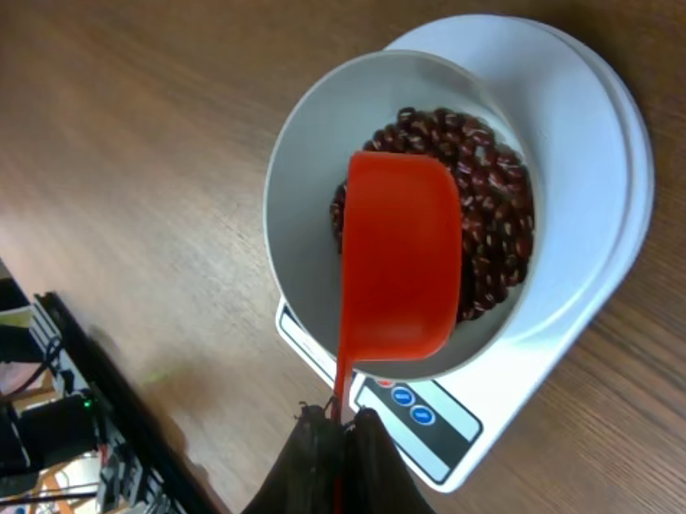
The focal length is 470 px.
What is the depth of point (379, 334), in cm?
9.7
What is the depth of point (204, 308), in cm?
39.7
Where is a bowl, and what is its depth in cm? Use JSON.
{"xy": [389, 80], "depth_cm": 18.1}
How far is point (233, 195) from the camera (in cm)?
35.6
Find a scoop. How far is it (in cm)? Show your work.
Location: (402, 217)
Opposite edges: (341, 285), (459, 293)
Span in the image = sqrt((459 - 341)**2 + (293 - 285)**2) = 118 px
True span ~ 2.6 cm
Distance from the camera = focal length * true span / span in the image = 470 * 2.6 / 118 = 10.4 cm
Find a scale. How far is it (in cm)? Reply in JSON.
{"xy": [562, 94], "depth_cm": 17.1}
